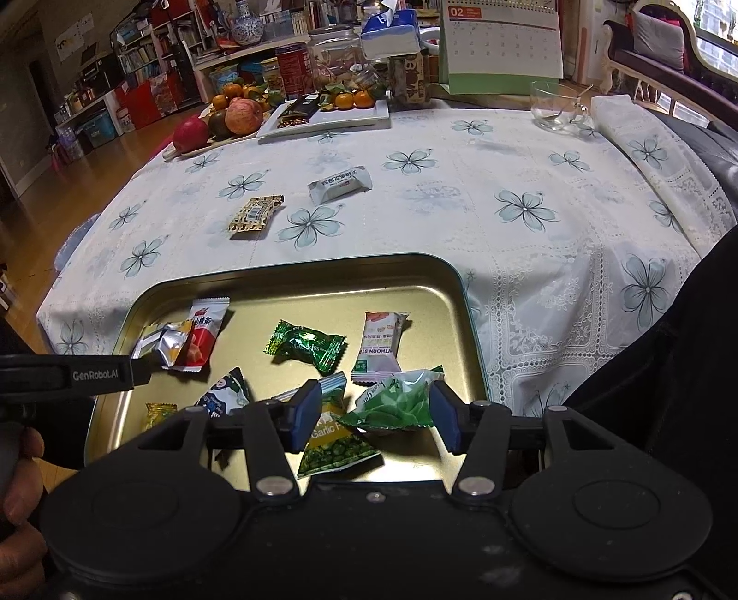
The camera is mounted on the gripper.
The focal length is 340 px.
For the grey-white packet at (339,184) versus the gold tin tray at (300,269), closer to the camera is the gold tin tray.
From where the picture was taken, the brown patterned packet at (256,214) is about 38.0 centimeters away.
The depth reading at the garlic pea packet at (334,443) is 19.5 centimeters.
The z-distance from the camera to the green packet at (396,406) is 20.3 centimeters.
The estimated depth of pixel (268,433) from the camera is 7.7 centimeters.
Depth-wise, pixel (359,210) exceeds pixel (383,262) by 10.3 centimeters.
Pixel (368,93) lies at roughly 60.9 centimeters from the camera.
